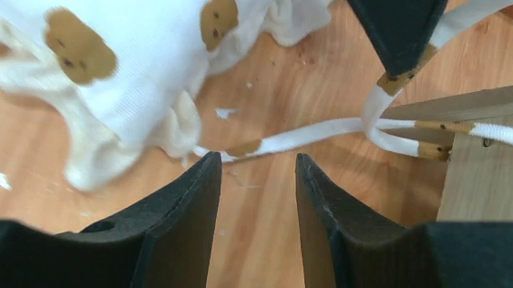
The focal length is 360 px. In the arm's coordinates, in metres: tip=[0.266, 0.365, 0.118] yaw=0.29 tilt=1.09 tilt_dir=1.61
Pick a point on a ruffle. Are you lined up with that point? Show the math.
Ruffle: at (99, 158)
Going straight down, the gripper lands at: (199, 165)
Offset right in the image ≈ -0.061 m
Offset up in the image ≈ 0.002 m
Image right, in the arm's axes = (cos(yaw), sin(yaw)) = (cos(0.29), sin(0.29)) = (0.958, 0.286)
Image up, in the arm's axes = (-sin(yaw), cos(yaw)) = (-0.286, 0.958)
Move = offset right × image right + offset up × image up = -0.061 × (0.958, 0.286) + 0.002 × (-0.286, 0.958) = (-0.059, -0.016) m
Target = tip + move = (0.266, 0.365) + (-0.059, -0.016) = (0.207, 0.349) m
Length of the move = √((-0.059)² + (-0.016)²) = 0.061 m
Lined up (within 0.02 m)? 0.061 ≥ 0.02, so no
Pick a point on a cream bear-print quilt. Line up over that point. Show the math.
Cream bear-print quilt: at (120, 0)
Going straight down, the gripper lands at: (199, 165)
Offset right in the image ≈ -0.057 m
Offset up in the image ≈ 0.078 m
Image right, in the arm's axes = (cos(yaw), sin(yaw)) = (cos(0.29), sin(0.29)) = (0.958, 0.286)
Image up, in the arm's axes = (-sin(yaw), cos(yaw)) = (-0.286, 0.958)
Move = offset right × image right + offset up × image up = -0.057 × (0.958, 0.286) + 0.078 × (-0.286, 0.958) = (-0.077, 0.058) m
Target = tip + move = (0.266, 0.365) + (-0.077, 0.058) = (0.189, 0.423) m
Length of the move = √((-0.077)² + 0.058²) = 0.096 m
Already lined up (within 0.02 m)? 0.096 ≥ 0.02, so no
